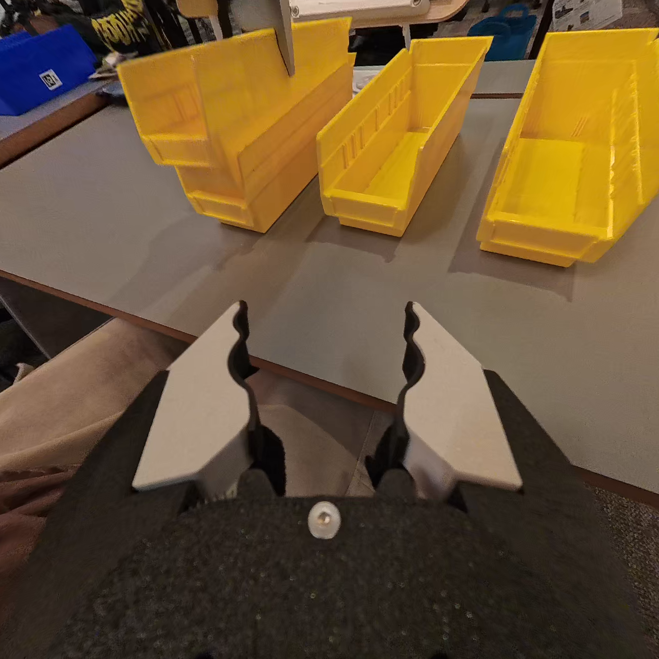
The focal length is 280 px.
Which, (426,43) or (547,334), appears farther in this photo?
(426,43)

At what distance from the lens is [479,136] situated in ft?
1.38

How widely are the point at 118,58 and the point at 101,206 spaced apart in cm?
69.9

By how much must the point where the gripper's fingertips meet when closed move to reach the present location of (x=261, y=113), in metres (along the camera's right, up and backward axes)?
(-0.070, 0.212, -0.138)

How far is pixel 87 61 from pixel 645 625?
1.91 metres

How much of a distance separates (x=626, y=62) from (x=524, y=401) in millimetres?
425

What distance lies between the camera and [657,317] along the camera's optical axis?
23.1 centimetres

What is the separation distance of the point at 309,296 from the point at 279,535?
25.8cm

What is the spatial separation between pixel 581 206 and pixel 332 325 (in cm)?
30.1

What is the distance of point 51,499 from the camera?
25.0 centimetres

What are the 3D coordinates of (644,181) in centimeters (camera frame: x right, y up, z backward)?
(23.5, 11.1, -20.6)

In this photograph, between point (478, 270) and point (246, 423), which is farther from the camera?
point (478, 270)

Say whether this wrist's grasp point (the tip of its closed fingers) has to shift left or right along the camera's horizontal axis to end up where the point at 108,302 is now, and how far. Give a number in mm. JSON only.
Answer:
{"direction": "left", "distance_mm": 263}

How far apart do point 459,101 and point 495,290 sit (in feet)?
0.75

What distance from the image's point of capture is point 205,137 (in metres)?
0.26

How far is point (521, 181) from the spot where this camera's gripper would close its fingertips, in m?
0.36

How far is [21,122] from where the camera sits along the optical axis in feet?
2.18

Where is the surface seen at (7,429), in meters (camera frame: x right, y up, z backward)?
(-0.337, -0.105, -0.289)

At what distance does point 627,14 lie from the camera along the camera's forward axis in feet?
7.44

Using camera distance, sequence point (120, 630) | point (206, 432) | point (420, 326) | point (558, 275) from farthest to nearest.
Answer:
1. point (558, 275)
2. point (420, 326)
3. point (206, 432)
4. point (120, 630)

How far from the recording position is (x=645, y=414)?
19.5cm

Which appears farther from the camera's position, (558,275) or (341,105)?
(341,105)

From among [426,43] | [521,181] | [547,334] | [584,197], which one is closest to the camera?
[547,334]

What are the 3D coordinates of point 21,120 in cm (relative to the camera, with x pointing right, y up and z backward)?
(-74.6, 50.6, -66.9)

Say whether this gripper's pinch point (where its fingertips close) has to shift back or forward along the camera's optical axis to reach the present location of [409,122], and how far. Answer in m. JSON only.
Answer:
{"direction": "forward", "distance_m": 0.299}

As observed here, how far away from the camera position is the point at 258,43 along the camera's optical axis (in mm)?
262

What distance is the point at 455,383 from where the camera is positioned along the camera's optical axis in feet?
0.27
